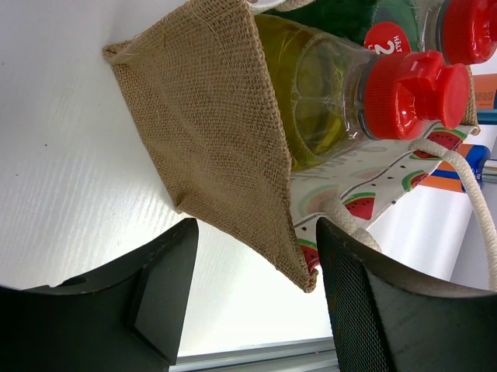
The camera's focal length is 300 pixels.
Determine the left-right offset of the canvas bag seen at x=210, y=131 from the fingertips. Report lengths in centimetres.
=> Left by 2.5 centimetres
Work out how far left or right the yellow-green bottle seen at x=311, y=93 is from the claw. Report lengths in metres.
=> Right by 0.022 metres
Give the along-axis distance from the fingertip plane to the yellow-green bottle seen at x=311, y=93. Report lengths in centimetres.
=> 2.3 centimetres
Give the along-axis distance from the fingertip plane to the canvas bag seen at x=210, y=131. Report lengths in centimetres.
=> 4.9 centimetres
